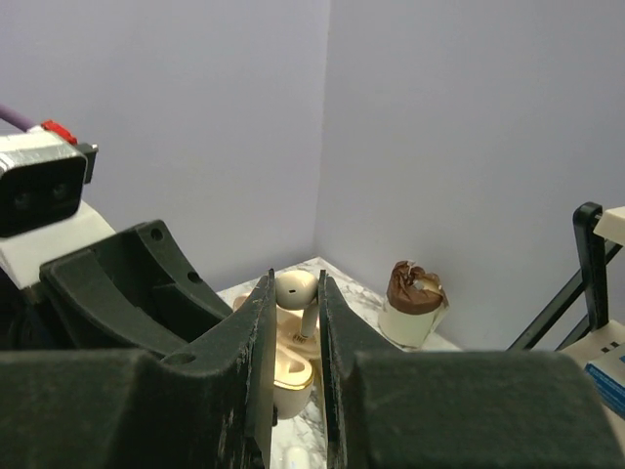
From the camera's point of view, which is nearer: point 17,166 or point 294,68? point 17,166
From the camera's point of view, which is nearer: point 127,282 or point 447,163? point 127,282
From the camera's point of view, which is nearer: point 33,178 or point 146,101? point 33,178
